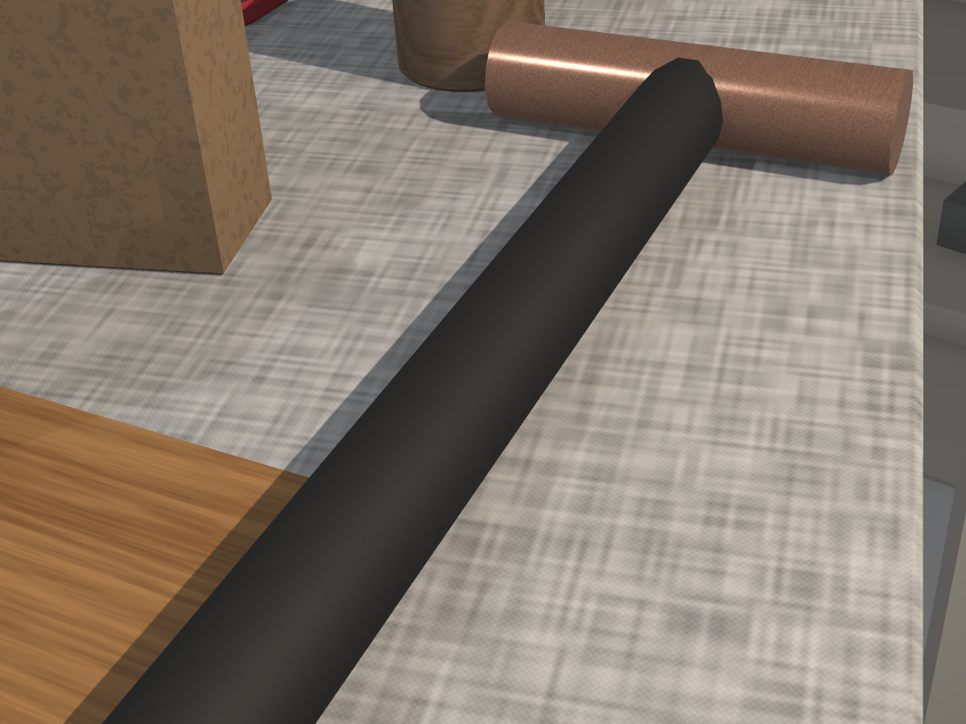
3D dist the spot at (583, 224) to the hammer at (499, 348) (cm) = 4.8
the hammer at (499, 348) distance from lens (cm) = 26.0
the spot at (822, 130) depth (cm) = 34.7
